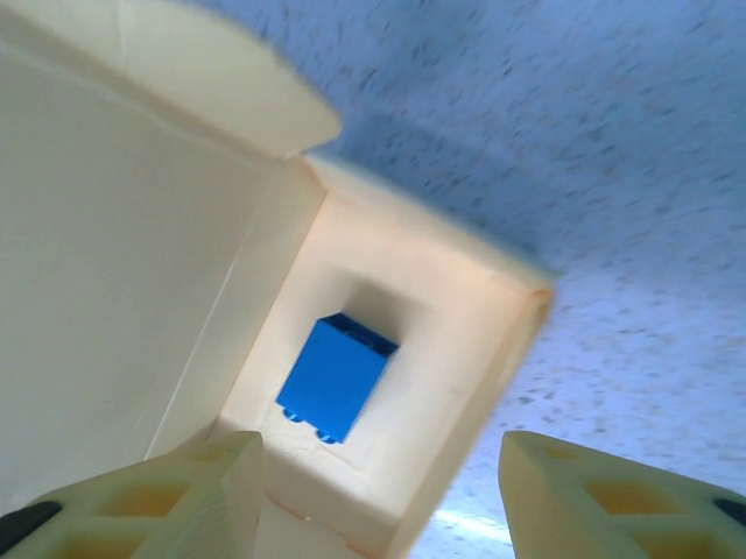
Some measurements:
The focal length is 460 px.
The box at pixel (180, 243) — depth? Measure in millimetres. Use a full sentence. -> The box at pixel (180, 243) appears at a camera distance of 140 millimetres.
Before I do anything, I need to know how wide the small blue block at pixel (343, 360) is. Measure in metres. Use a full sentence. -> A grasp on the small blue block at pixel (343, 360) requires a jaw opening of about 0.031 metres.
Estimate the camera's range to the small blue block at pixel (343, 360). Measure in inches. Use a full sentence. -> The range from the camera to the small blue block at pixel (343, 360) is 6.9 inches.
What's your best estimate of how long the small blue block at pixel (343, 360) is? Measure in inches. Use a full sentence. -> Lengthwise, the small blue block at pixel (343, 360) comes in at around 1.8 inches.
